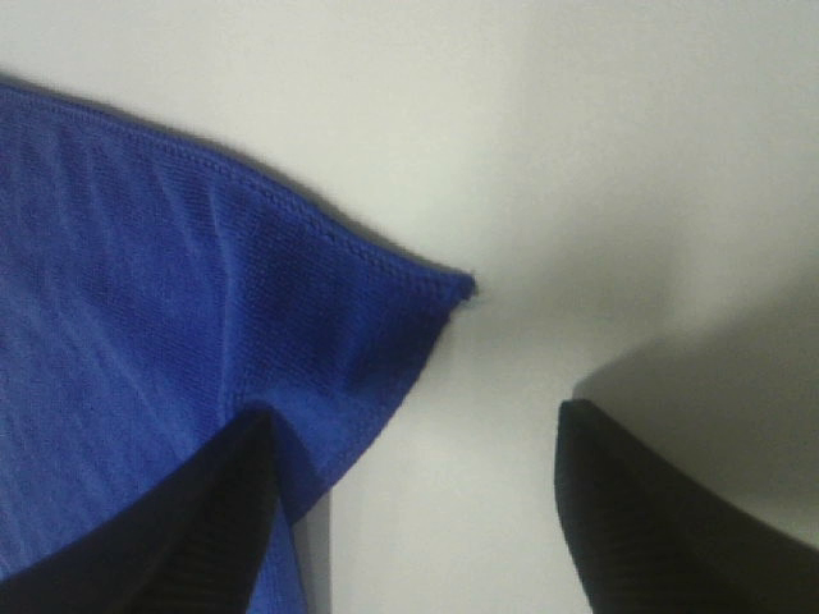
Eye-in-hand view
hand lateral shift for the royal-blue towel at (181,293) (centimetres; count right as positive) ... -6.1
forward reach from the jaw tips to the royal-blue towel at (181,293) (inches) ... 2.5
